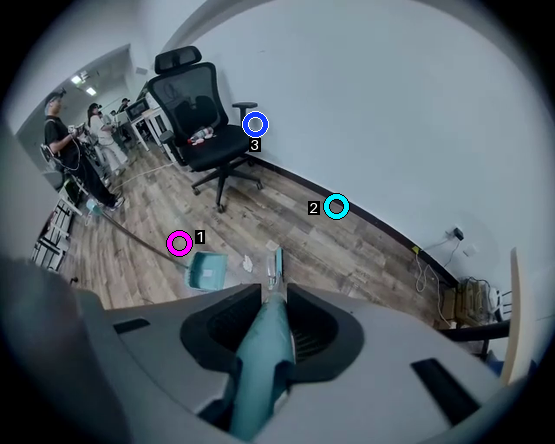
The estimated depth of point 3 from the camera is 994 mm.
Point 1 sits 1000 mm from the camera.
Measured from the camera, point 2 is 954 mm away.
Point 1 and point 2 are 1352 mm apart.
